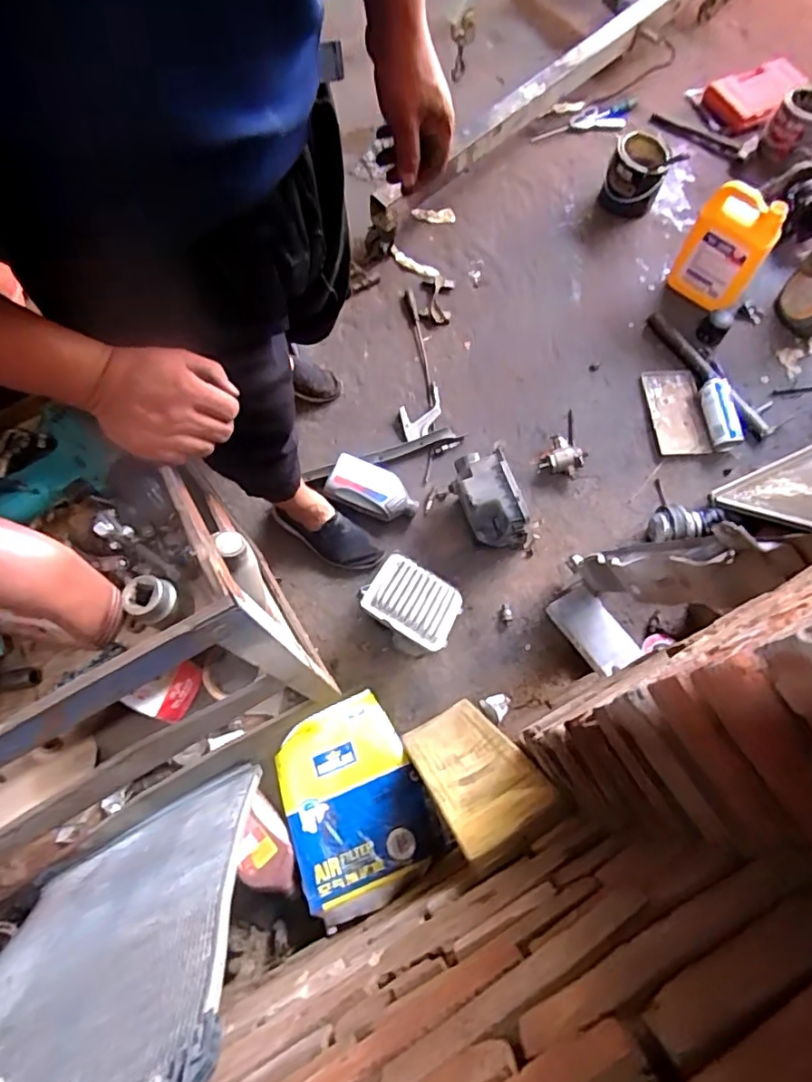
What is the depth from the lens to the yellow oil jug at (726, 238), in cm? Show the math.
Opposite edges: (757, 189), (697, 307)
Physical span across the line of sight ≈ 33.4 cm
Apparent span = √((757 − 697)² + (307 − 189)²) = 132 px
Focal length ≈ 580 px
Distance = focal length × physical span / apparent span = 580 × 33.4 / 132 = 146.8 cm
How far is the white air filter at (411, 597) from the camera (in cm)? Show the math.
Opposite edges: (363, 587), (447, 644)
Physical span across the line of sight ≈ 21.5 cm
Apparent span = √((447 − 363)² + (644 − 587)²) = 102 px
Distance = focal length × physical span / apparent span = 580 × 21.5 / 102 = 122.3 cm
